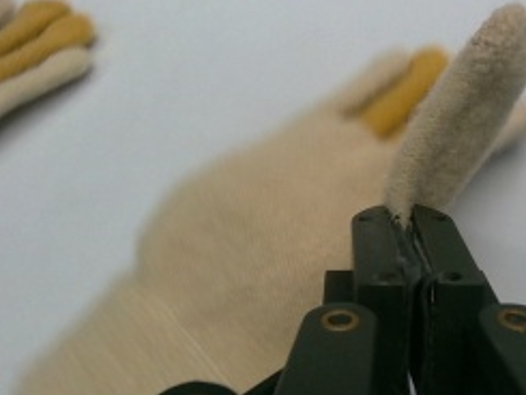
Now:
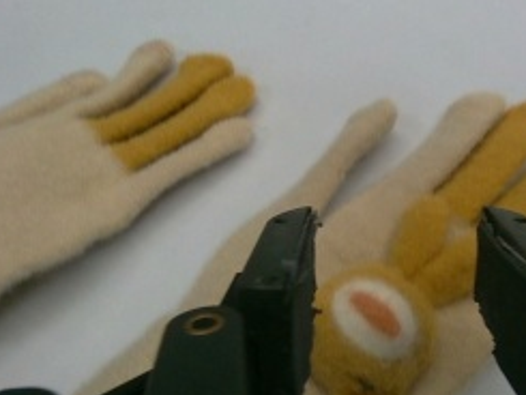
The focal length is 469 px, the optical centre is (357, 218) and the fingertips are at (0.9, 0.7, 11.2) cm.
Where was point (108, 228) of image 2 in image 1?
out of view
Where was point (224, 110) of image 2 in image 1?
[62, 43]
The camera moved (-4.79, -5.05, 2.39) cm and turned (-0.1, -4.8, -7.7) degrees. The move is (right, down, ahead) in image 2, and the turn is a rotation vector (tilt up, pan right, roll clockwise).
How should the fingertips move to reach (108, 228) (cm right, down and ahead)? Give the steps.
Same point in image 1: out of view, so can't triangulate
Estimated depth ≈ 16.6 cm
Right of the camera = (x - centre x) × depth / focal length = (108 - 357) × 16.6 / 469 = -8.8 cm
Down from the camera = (y - centre y) × depth / focal length = (228 - 218) × 16.6 / 469 = 0.4 cm
From the fingertips = (right, down, depth) - fingertips = (-8.8, 0.4, 16.6) - (0.9, 0.7, 11.2) = (-9.7, -0.3, 5.4) cm
Between the fingers? no
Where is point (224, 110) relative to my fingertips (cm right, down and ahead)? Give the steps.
Same point in image 1: (62, 43)
Lens distortion: small
Corrected for the turn = (62, 43) rotated by (0.1, 4.8, 7.7) degrees = (138, 16)
Disparity in y = 16 - 110 = -94 px
Pixels from centre = 16 - 218 = -202 px
Depth = (focal length × move down - pixels from centre × move ahead) / disparity = (469 × (-5.05) - (-202) × 2.39) / (-94) = (-2368.45 - (-482.78)) / (-94) = -1885.67 / (-94) = 20.1 cm
Right of the camera = (x - centre x) × depth / focal length = (224 - 357) × 20.1 / 469 = -5.7 cm
Down from the camera = (y - centre y) × depth / focal length = (110 - 218) × 20.1 / 469 = -4.6 cm
From the fingertips = (right, down, depth) - fingertips = (-5.7, -4.6, 20.1) - (0.9, 0.7, 11.2) = (-6.6, -5.3, 8.9) cm
Between the fingers? no
